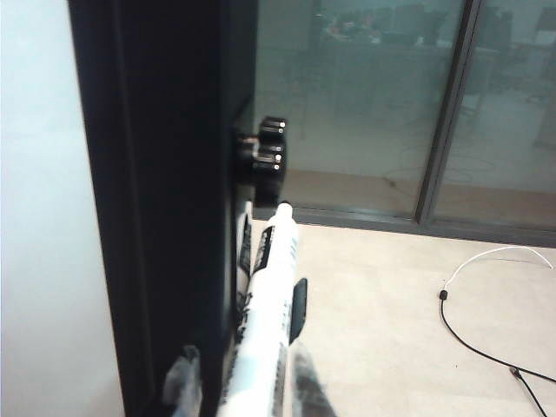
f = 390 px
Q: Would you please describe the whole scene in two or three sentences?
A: In the foreground, a white marker-like object with dark markings points up towards a black knob, which sticks out from a black vertical surface on the left. Behind it is a light floor with a black and white cable lying on the right. Dark-framed glass panels run along the back and show faint reflections.
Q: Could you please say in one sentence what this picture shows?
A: A white pen-like object is held near a black knob on a dark vertical surface, with a pale floor and glass panels behind.
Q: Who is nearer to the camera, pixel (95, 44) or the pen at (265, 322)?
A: pixel (95, 44)
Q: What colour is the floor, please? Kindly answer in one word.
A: Beige
